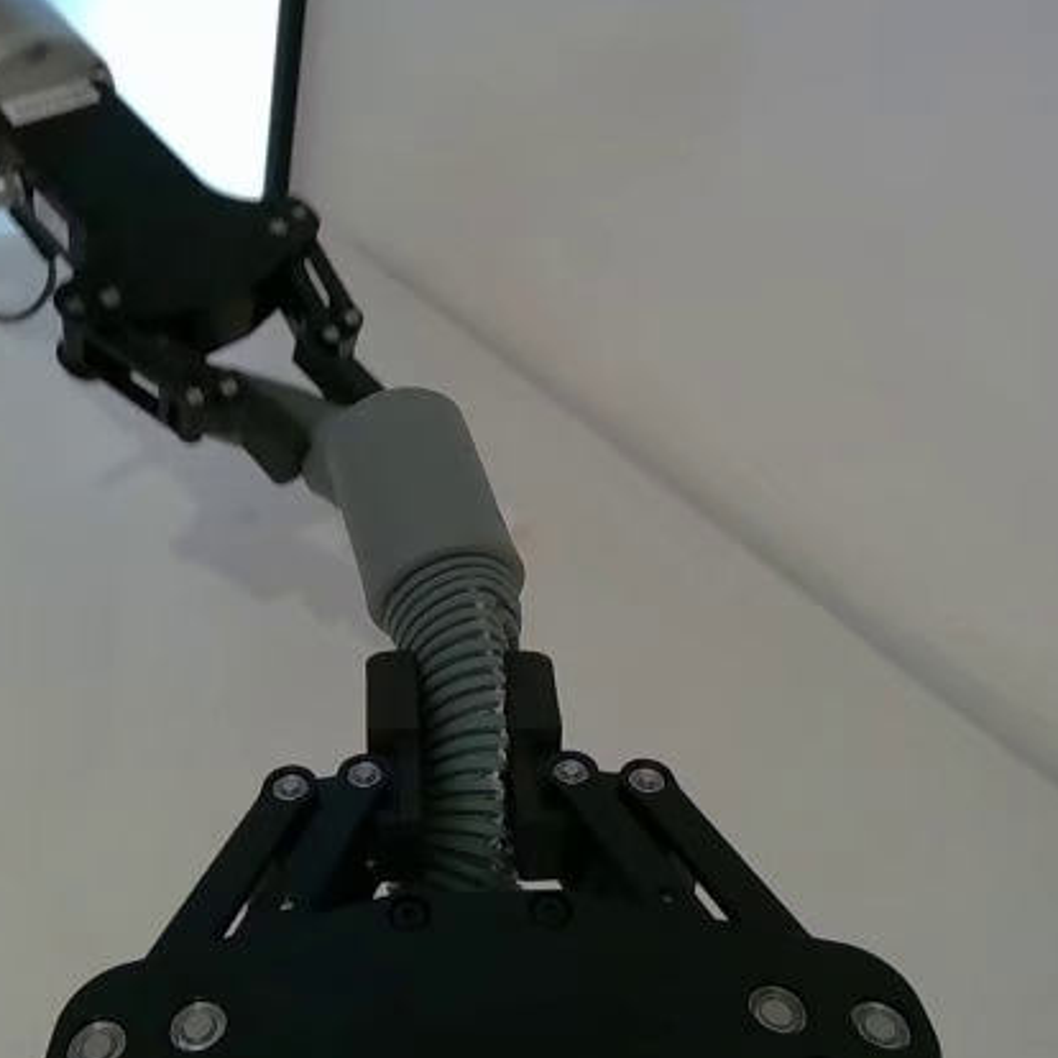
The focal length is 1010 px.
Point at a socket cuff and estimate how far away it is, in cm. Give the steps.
Position in the image: (415, 499)
Edges: (345, 529), (483, 475)
Size in the image = √((483 - 345)² + (529 - 475)²) = 148 px
Real size ≈ 2.7 cm
Distance = focal length · real size / size in the image = 1010 · 2.7 / 148 = 18.4 cm
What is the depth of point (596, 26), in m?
0.514
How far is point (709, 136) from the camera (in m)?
0.474
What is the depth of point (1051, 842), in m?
0.342
